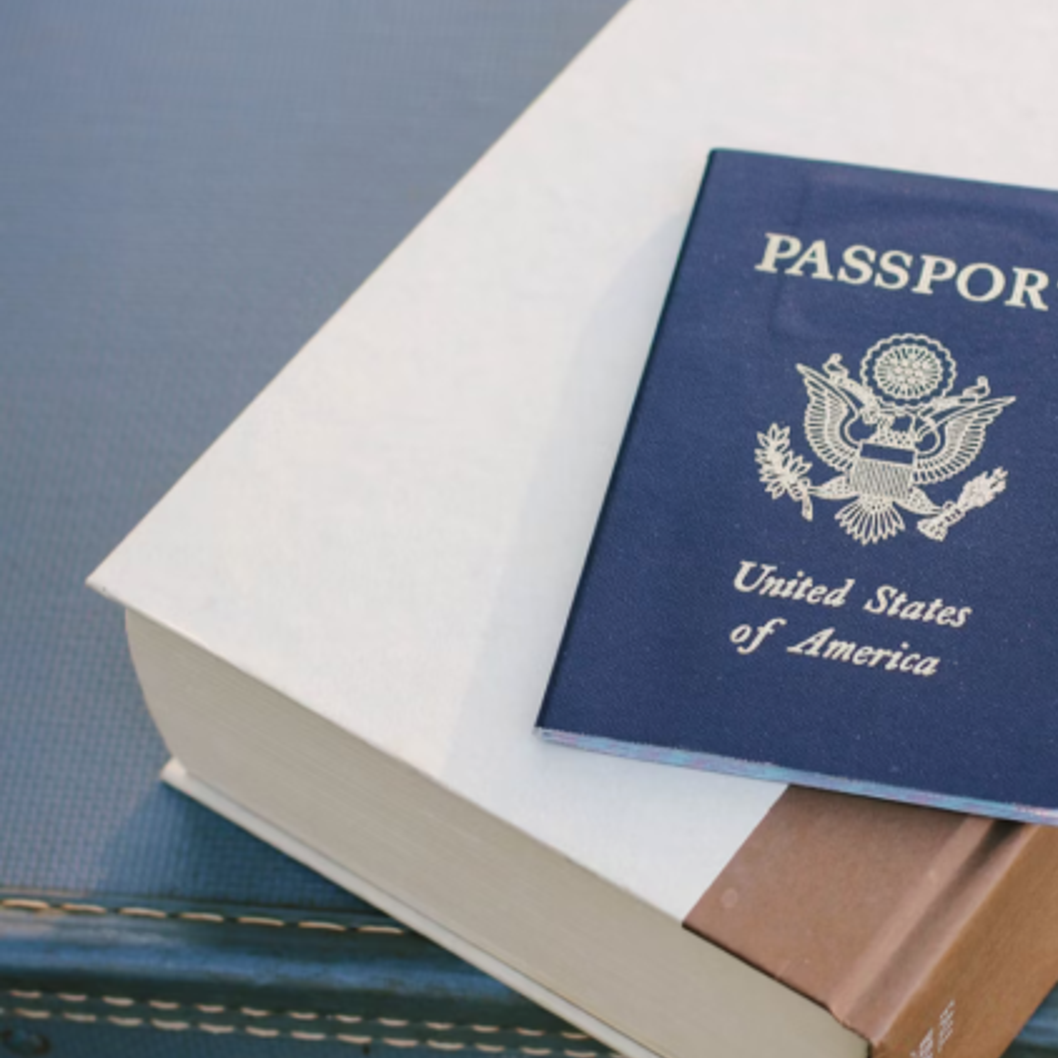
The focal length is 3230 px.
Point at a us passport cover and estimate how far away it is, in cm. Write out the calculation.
Position in the image: (878, 485)
Edges: (740, 773), (1029, 194)
Apparent span = sqrt((1029 - 740)^2 + (773 - 194)^2) = 647 px
Actual span: about 10.4 cm
Distance from the camera = focal length * actual span / apparent span = 3230 * 10.4 / 647 = 51.9 cm
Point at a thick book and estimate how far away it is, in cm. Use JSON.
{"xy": [537, 352], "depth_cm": 55.0}
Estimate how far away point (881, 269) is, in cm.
54.4
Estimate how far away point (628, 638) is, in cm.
50.5
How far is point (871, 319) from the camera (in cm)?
53.7
